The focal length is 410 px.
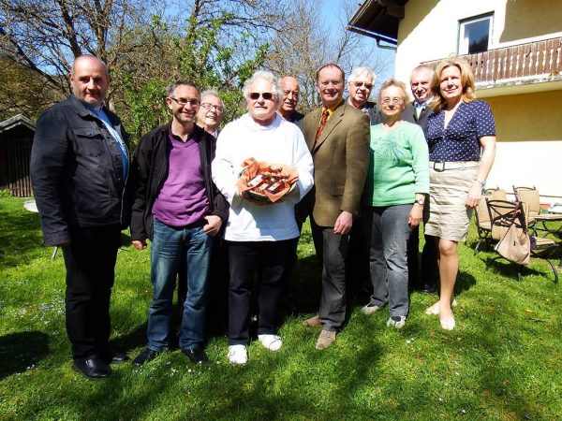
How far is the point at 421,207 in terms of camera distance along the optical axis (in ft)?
11.2

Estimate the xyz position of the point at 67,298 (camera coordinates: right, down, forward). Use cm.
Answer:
(-147, 61, 280)

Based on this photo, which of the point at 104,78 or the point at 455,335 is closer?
the point at 104,78

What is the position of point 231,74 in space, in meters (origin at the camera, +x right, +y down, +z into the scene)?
(-0.63, -1.76, 5.25)

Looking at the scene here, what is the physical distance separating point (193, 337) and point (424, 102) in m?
3.30

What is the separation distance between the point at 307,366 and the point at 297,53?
22.6 meters

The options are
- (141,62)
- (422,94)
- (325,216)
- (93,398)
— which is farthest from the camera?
(141,62)

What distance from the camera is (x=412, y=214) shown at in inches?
134

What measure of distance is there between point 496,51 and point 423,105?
10989mm

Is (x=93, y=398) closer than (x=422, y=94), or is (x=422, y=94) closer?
(x=93, y=398)

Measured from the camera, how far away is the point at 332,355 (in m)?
3.19

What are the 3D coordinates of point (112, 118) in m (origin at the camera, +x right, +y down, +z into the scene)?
(-1.24, -0.68, 3.01)

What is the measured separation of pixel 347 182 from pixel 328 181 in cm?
16

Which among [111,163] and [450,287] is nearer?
[111,163]

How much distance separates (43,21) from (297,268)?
35.9 ft

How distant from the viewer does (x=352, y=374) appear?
9.64 ft

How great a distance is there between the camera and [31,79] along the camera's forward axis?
1800 centimetres

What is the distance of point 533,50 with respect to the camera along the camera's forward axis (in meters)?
12.3

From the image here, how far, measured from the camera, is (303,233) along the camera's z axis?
7781mm

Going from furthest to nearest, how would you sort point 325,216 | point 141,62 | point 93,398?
1. point 141,62
2. point 325,216
3. point 93,398

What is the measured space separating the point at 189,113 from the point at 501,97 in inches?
549

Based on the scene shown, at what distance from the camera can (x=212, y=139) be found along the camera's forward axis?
10.2ft

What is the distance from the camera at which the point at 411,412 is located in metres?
2.55
